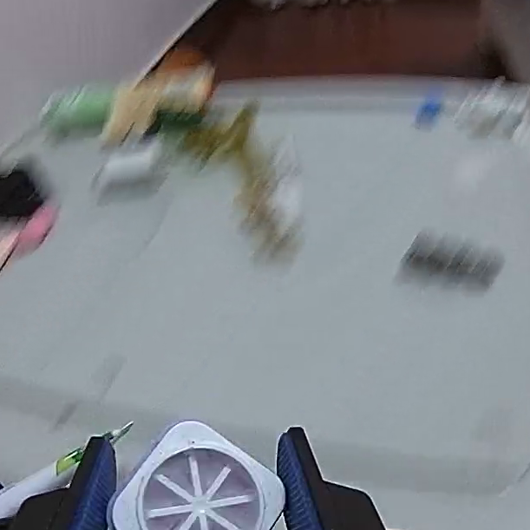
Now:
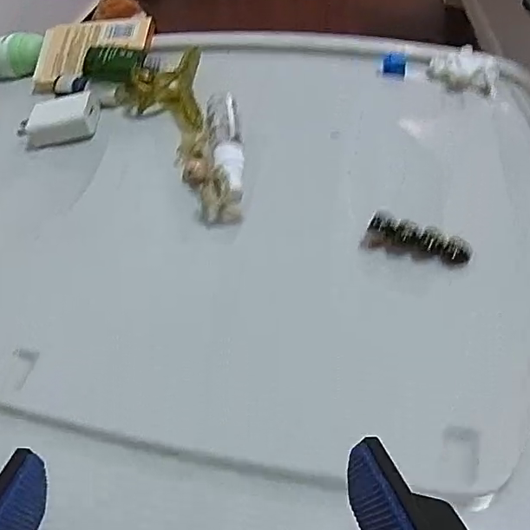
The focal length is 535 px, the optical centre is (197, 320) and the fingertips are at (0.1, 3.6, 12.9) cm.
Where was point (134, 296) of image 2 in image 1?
[200, 322]
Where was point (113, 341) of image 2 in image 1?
[182, 360]
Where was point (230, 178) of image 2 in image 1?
[288, 212]
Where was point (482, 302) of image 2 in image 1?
[506, 320]
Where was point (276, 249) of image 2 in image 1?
[324, 279]
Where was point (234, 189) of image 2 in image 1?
[291, 222]
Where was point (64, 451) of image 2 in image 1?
[138, 451]
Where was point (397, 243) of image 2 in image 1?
[431, 270]
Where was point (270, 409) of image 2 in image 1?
[317, 415]
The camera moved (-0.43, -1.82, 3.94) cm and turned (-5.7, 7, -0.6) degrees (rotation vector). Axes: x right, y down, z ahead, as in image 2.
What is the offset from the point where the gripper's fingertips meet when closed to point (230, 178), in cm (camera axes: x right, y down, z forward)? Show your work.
Match in image 1: (288, 212)
Lens distortion: too large to triangulate
Depth ≈ 32.4 cm
Right of the camera ≈ 2.0 cm
Down from the camera ≈ -8.9 cm
Offset = (right, down, depth) - fingertips = (2.0, -8.9, 32.4) - (0.1, 3.6, 12.9) = (1.9, -12.5, 19.5) cm
Is that point where the fingertips would close? no
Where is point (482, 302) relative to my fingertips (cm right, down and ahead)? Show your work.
Match in image 1: (506, 320)
Lens distortion: too large to triangulate
Depth ≈ 25.2 cm
Right of the camera ≈ 15.0 cm
Down from the camera ≈ -1.0 cm
Offset = (right, down, depth) - fingertips = (15.0, -1.0, 25.2) - (0.1, 3.6, 12.9) = (14.9, -4.6, 12.3) cm
Is that point where the fingertips would close? no
